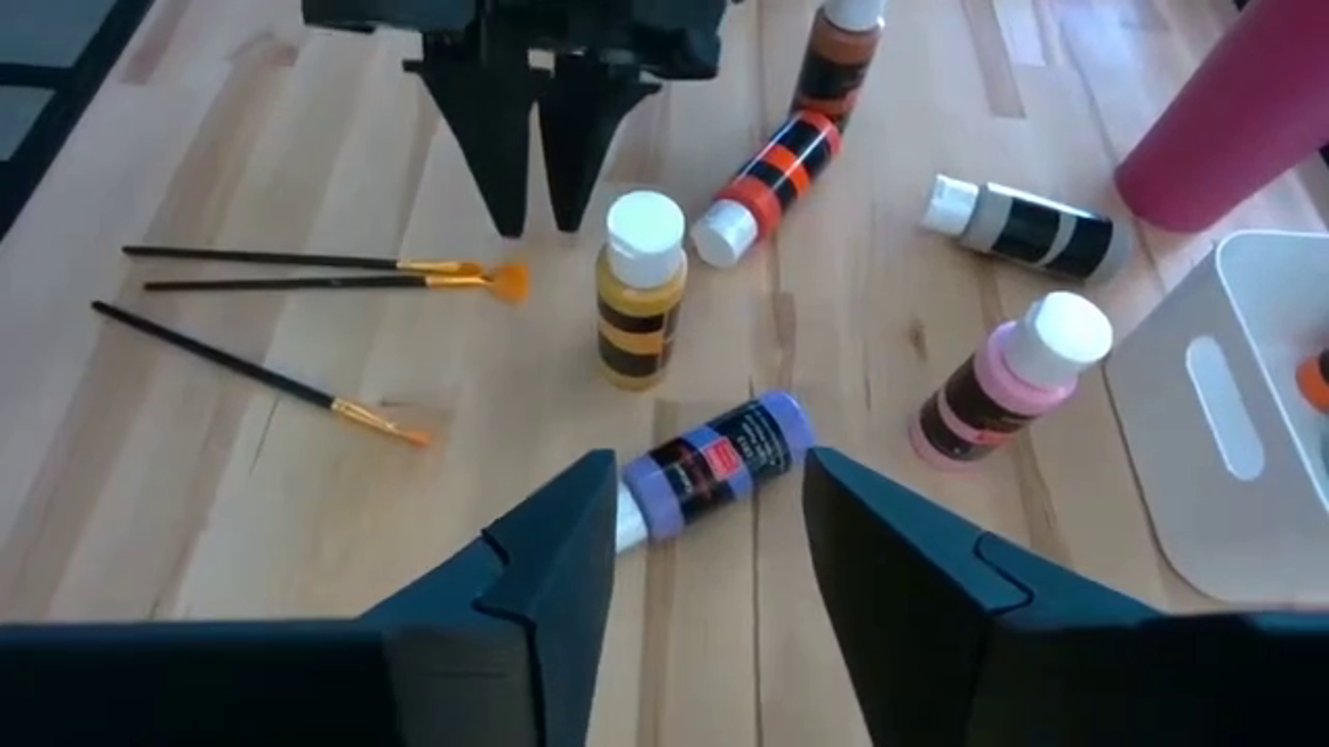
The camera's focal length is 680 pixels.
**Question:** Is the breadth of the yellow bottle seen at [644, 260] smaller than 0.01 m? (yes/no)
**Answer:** no

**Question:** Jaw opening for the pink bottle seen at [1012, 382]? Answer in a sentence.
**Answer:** The physical width of the pink bottle seen at [1012, 382] comes out to 3.1 cm.

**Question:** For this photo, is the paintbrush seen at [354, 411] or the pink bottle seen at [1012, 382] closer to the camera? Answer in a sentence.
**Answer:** Looking at the paintbrush seen at [354, 411] and the pink bottle seen at [1012, 382], the camera sits closer to the pink bottle.

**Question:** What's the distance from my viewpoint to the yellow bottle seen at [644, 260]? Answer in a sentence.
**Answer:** The z-distance from the camera to the yellow bottle seen at [644, 260] is 22.9 cm.

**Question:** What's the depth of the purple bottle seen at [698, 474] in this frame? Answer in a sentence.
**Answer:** From the viewpoint of this photo, the purple bottle seen at [698, 474] is 25.8 cm away.

